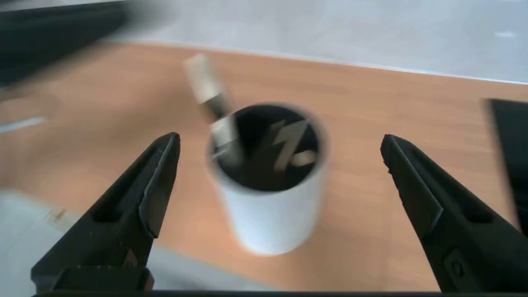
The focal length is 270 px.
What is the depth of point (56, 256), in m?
0.065
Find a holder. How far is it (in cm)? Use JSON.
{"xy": [273, 206], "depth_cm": 31.4}
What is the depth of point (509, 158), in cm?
52.0
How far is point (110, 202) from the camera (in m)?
0.082
